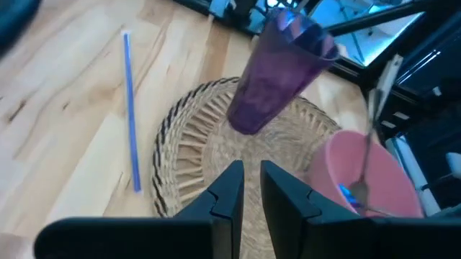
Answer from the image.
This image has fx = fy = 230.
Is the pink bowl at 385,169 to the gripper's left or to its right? I'm going with right.
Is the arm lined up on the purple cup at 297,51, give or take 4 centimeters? No.
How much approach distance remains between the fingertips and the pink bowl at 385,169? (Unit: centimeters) About 21.6 centimeters.
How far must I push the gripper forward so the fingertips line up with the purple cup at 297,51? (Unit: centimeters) Approx. 15.7 centimeters.
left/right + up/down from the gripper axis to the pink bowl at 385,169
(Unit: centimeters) Shift 22.2 centimeters right and 11.9 centimeters down.
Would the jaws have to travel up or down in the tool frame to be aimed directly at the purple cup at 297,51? Go up.
